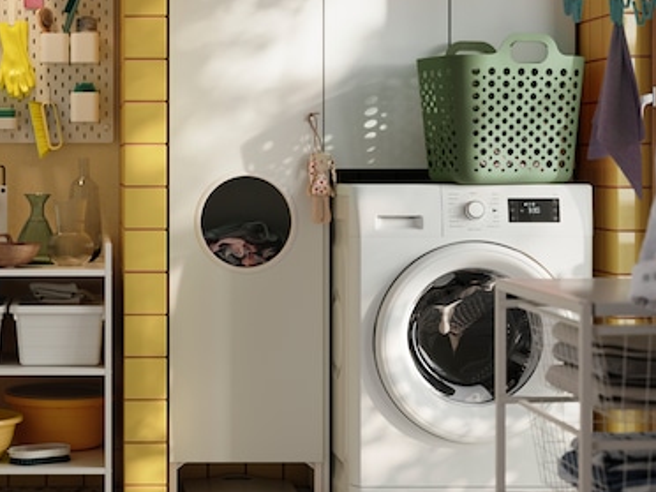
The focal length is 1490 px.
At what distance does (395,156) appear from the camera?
180 inches

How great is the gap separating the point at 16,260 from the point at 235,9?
987 millimetres

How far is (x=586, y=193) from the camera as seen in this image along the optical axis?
4343mm

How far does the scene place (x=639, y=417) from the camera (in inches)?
161

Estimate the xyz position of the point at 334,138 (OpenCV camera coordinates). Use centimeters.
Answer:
(2, -33, 454)

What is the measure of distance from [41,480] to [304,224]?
1.29 meters

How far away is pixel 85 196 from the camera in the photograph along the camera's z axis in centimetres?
489

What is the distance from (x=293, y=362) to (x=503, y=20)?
1231 millimetres

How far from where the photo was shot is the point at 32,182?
4951mm

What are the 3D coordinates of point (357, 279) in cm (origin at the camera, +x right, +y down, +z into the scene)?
(8, 10, 428)

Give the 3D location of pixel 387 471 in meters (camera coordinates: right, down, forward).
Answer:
(0.17, 0.65, 4.31)

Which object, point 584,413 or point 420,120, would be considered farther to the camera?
point 420,120

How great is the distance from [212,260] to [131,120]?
0.48 meters

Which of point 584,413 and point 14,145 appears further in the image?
point 14,145

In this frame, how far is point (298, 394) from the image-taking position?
14.9ft

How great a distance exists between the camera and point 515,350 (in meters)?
4.31

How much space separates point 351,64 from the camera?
14.9 feet

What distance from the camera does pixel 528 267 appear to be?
4269mm

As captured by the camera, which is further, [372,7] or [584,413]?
[372,7]

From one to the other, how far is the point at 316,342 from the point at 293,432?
0.93 feet

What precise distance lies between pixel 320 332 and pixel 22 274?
2.96 feet
